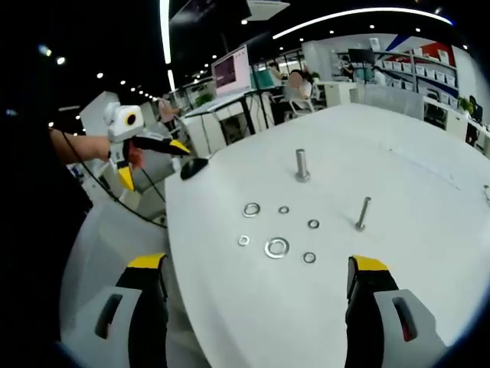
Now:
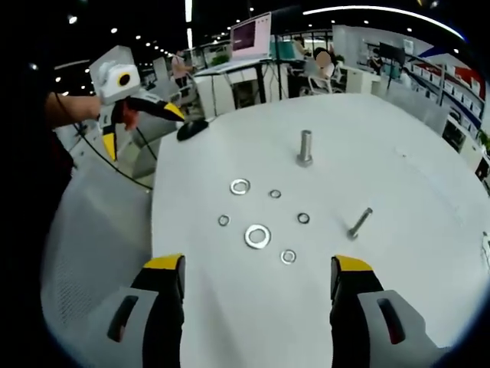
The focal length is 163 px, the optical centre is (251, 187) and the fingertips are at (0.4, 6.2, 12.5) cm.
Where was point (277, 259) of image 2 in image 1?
[299, 262]
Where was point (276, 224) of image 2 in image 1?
[290, 234]
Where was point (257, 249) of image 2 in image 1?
[278, 258]
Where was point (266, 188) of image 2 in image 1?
[275, 207]
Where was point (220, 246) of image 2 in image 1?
[243, 263]
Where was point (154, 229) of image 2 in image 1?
[175, 262]
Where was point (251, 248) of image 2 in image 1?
[272, 258]
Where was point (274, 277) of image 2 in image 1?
[299, 279]
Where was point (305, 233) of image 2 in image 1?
[319, 236]
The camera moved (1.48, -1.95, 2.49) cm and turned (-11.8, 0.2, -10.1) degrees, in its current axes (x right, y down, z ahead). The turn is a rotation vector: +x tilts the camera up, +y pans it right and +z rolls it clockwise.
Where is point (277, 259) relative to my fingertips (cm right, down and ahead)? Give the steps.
Same point in image 1: (299, 262)
Lens distortion: too large to triangulate
Estimated depth ≈ 18.1 cm
Right of the camera ≈ 3.2 cm
Down from the camera ≈ 8.6 cm
From the fingertips = (right, down, depth) - fingertips = (3.2, 8.6, 18.1) - (0.4, 6.2, 12.5) = (2.8, 2.4, 5.6) cm
Is that point where the fingertips would close? no
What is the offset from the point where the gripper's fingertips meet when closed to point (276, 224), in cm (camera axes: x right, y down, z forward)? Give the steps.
Same point in image 1: (290, 234)
Lens distortion: too large to triangulate
Estimated depth ≈ 21.5 cm
Right of the camera ≈ 3.4 cm
Down from the camera ≈ 5.0 cm
From the fingertips = (right, down, depth) - fingertips = (3.4, 5.0, 21.5) - (0.4, 6.2, 12.5) = (3.0, -1.2, 9.0) cm
Is that point where the fingertips would close? no
